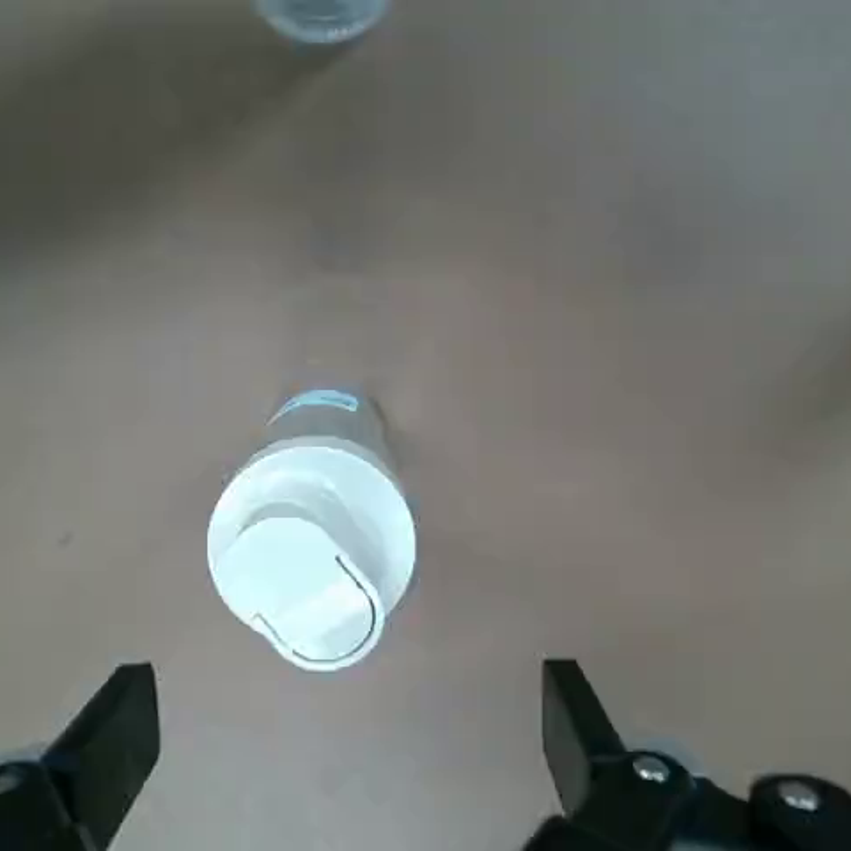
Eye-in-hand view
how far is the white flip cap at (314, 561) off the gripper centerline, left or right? 1.1 cm to the left, approximately.
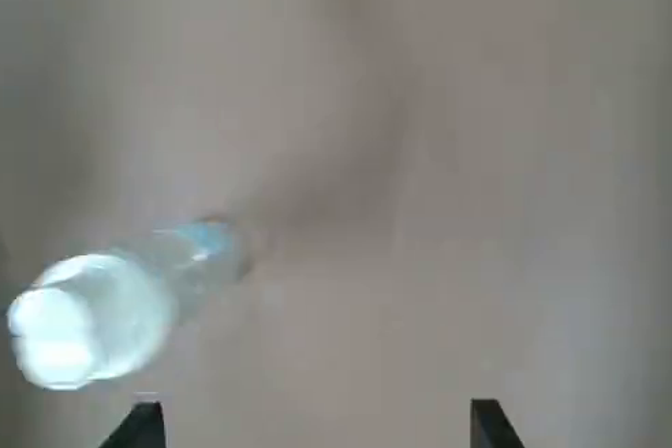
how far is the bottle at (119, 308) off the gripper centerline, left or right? 10.6 cm to the left, approximately.
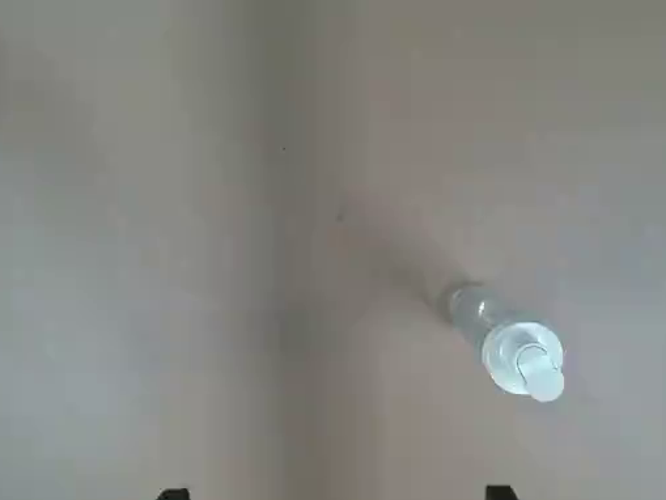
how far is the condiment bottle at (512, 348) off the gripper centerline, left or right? 11.7 cm to the right, approximately.
